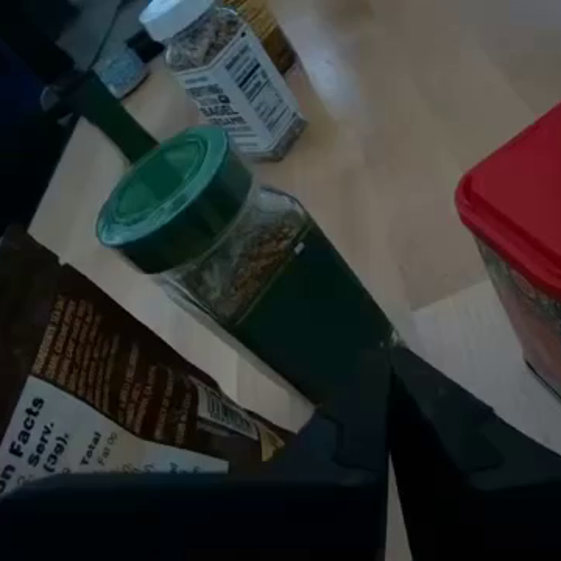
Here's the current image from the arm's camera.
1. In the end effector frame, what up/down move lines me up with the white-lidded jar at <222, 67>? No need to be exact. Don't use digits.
seven centimetres up
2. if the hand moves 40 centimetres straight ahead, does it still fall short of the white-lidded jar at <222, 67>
no
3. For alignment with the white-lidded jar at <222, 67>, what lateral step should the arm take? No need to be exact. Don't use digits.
eight centimetres to the left
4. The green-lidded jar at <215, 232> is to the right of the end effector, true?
no
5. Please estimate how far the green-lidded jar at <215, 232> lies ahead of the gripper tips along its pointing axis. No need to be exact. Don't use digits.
three centimetres
